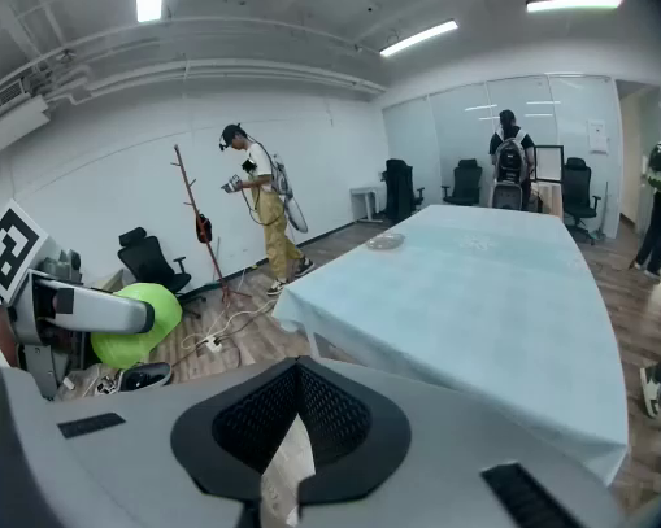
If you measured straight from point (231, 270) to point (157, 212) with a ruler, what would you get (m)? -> 1.287 meters
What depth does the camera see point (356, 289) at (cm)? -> 52.9 centimeters
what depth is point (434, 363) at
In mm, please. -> 296 millimeters
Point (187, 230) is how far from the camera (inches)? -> 83.7 inches
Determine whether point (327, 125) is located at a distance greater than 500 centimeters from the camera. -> no
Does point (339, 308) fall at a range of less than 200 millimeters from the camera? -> no
